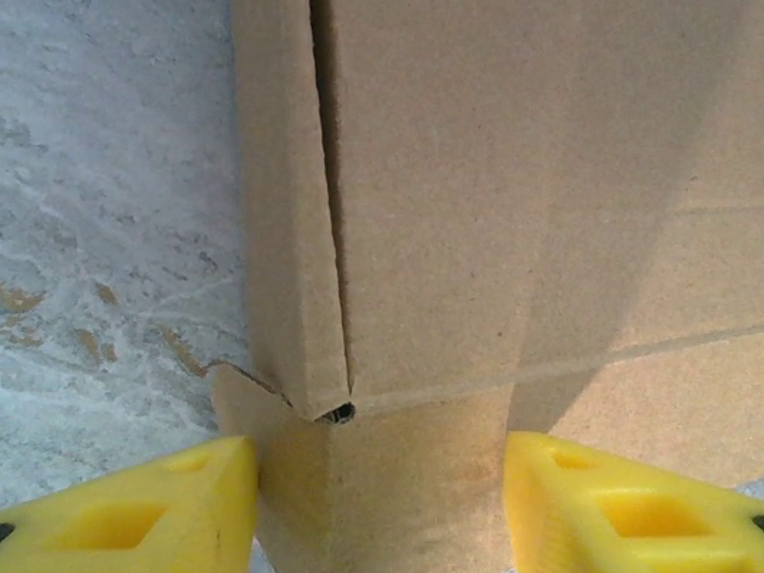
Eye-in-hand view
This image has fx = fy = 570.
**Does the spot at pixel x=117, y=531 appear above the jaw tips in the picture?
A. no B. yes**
A. no

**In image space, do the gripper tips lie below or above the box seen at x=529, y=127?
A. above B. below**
B. below

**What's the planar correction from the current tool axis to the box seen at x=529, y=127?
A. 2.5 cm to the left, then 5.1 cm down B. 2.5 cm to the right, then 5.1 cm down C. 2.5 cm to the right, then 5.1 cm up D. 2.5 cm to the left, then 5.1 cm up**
C. 2.5 cm to the right, then 5.1 cm up

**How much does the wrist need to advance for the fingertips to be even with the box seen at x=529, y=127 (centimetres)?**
2.4 cm

